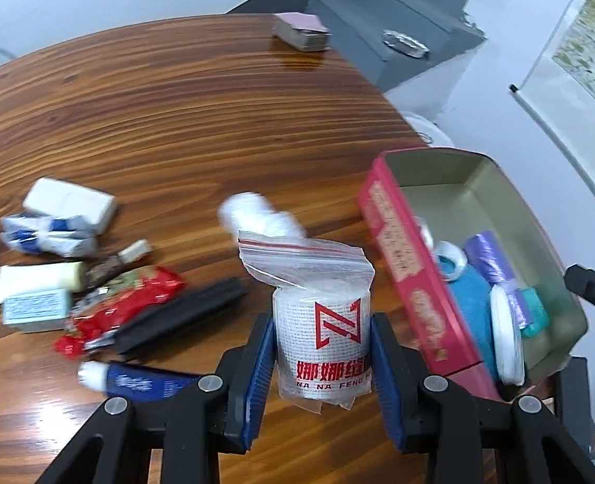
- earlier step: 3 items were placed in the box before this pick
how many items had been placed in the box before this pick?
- 3 items
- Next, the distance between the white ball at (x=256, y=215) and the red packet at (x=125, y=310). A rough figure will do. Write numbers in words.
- one hundred twenty millimetres
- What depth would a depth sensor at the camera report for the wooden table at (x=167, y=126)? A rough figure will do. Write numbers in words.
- three hundred thirty-three millimetres
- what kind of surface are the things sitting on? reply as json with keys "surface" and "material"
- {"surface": "table", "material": "brown wood grain"}
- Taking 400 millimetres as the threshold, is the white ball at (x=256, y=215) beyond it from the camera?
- no
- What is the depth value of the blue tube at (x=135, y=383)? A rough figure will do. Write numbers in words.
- one hundred seventy-two millimetres
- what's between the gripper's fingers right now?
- a clear zip bag with white contents
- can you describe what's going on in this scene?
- a black and blue gripper is at a wooden table with a clear zip bag between its fingers. a bunch of small items, including a red wrapper and a dark blue tube with a white cap, are scattered on the left. on the right there's an open pink-sided box with a few things inside.
